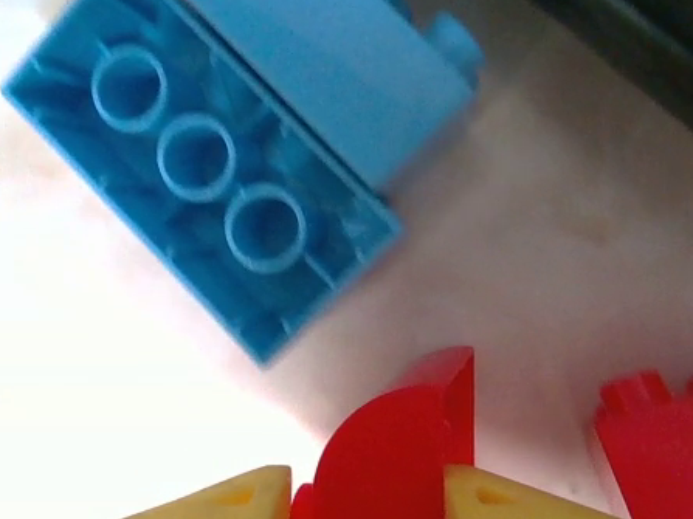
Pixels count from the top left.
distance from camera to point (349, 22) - 0.083 metres
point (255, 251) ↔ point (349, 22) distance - 0.038 metres
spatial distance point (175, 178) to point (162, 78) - 0.016 metres
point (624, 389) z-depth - 0.087 metres
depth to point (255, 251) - 0.098 metres
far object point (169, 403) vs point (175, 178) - Point (169, 403)
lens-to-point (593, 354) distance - 0.110 metres
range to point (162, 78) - 0.097 metres
